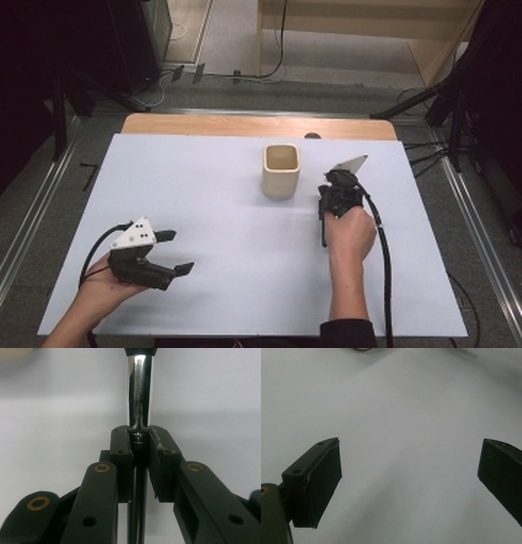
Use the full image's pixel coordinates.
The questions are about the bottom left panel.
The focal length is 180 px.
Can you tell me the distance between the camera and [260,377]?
0.107 meters

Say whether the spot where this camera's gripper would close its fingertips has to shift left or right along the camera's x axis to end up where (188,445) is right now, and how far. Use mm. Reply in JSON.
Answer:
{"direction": "right", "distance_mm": 34}

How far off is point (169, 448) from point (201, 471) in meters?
0.016

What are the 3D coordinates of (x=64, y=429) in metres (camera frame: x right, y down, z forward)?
(-0.051, -0.013, 0.133)

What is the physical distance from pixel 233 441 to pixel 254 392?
0.105 ft

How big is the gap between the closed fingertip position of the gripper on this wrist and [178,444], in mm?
30

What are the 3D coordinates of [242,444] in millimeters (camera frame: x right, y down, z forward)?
(73, -1, 117)

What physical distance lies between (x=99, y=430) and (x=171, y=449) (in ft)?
0.221

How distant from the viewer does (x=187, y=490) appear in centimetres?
6.6

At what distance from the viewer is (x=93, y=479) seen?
0.212 feet

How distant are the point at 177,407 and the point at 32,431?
11.1 cm

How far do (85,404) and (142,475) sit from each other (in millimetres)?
69

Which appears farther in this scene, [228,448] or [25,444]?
[25,444]

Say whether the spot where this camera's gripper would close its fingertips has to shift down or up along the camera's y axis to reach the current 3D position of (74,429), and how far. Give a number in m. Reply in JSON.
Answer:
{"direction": "up", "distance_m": 0.019}

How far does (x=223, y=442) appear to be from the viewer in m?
0.119

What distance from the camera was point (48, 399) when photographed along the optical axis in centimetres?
13.0

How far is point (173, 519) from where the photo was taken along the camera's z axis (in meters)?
0.136

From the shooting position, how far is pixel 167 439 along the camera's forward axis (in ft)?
0.282

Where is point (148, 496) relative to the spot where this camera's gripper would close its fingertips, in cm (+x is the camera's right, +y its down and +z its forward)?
(0.8, 3.2, 2.2)

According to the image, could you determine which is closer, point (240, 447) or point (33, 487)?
point (240, 447)

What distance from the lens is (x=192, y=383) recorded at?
0.114 meters

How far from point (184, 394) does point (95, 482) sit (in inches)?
3.35

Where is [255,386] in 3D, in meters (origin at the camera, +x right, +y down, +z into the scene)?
(0.076, -0.036, 0.109)

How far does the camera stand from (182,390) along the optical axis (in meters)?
0.116

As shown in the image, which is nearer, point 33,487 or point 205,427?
point 205,427
